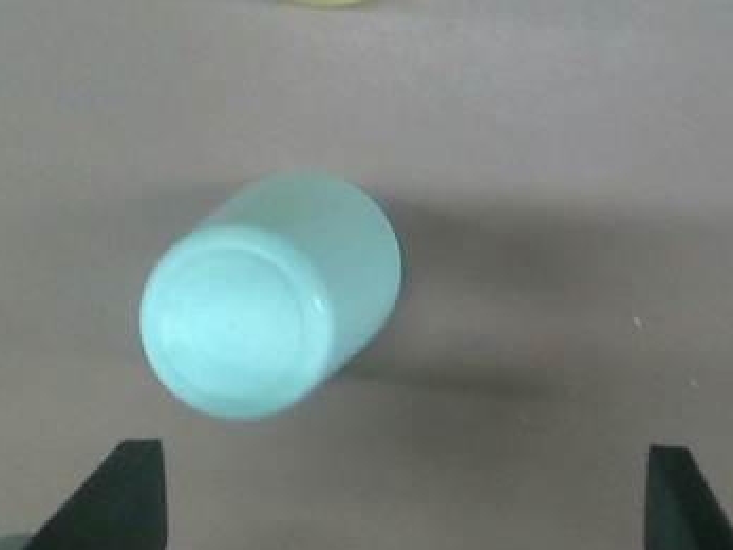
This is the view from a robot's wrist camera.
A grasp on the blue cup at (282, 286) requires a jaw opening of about 5.7 cm.
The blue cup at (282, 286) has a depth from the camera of 22.8 cm.
